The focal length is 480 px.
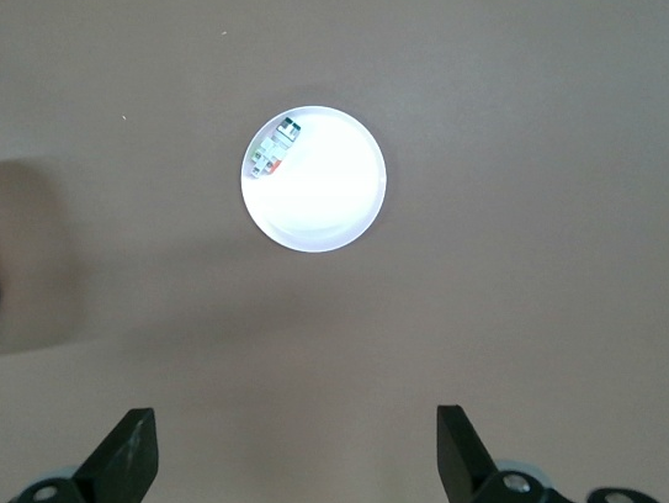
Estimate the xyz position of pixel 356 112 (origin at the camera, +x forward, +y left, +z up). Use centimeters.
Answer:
(61.0, -2.8, 17.9)

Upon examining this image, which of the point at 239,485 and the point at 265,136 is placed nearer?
the point at 265,136

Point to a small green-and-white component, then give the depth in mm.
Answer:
[274,149], 581 mm

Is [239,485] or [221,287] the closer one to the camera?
[221,287]

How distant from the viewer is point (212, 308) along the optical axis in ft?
2.140

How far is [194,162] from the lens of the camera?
618mm

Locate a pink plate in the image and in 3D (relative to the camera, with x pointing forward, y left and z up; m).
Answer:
(325, 204), at (0.626, 0.012, 0.062)

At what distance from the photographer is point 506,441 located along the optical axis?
2.276ft

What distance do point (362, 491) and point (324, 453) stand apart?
0.274 ft

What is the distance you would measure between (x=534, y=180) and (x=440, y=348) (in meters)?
0.259

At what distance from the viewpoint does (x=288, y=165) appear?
618 mm

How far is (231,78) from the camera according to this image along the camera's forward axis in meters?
0.600

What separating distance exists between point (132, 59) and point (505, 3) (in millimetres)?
476

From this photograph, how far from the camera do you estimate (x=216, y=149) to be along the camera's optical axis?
0.616 meters

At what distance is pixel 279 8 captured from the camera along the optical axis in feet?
1.923

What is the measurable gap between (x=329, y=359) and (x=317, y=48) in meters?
0.413

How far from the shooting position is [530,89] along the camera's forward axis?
23.93 inches

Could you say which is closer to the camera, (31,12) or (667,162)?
(31,12)

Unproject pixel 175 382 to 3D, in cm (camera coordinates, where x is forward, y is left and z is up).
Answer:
(67.0, 22.4, -18.5)
